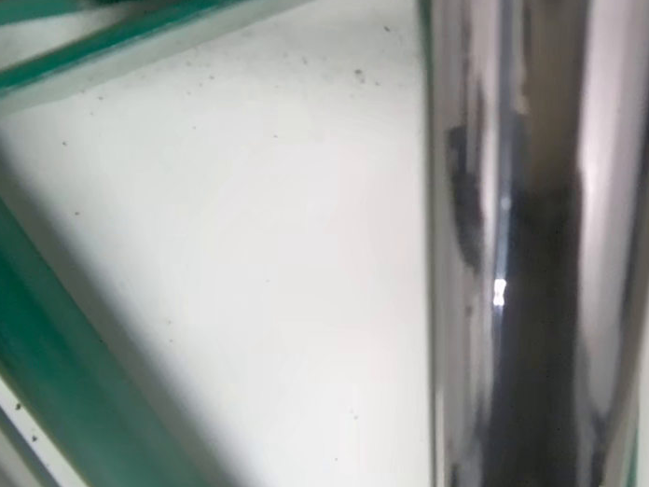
the spot at <16, 196> depth estimate = 17 centimeters
distance from camera to the spot at <246, 359> = 17 centimeters
depth to the spot at <213, 72> = 14 centimeters
the spot at <446, 443> depth (from camera) = 8 centimeters
the spot at <150, 344> camera range = 18 centimeters
the spot at <509, 206> vs the spot at <186, 144> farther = the spot at <186, 144>
